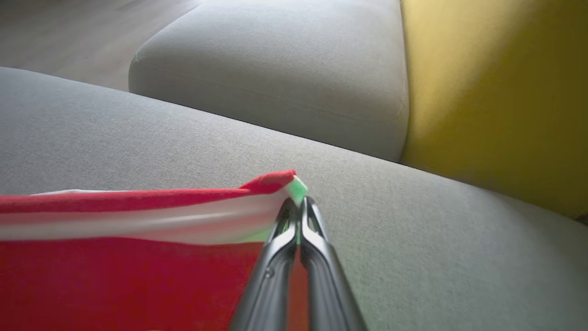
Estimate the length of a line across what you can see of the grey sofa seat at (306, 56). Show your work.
Real size ≈ 48.0 cm
Opposite edges: (174, 22), (406, 83)
Size in pixels = √((406 - 174)² + (83 - 22)²) = 240 px
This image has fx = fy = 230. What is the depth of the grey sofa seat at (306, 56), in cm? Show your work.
Distance from the camera = focal length × real size / size in pixels = 230 × 48.0 / 240 = 46.0 cm
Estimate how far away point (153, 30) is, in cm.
142.3
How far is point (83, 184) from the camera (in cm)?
21.7
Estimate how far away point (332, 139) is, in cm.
40.3
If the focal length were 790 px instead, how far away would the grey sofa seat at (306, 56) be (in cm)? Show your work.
Distance from the camera = focal length × real size / size in pixels = 790 × 48.0 / 240 = 158.0 cm
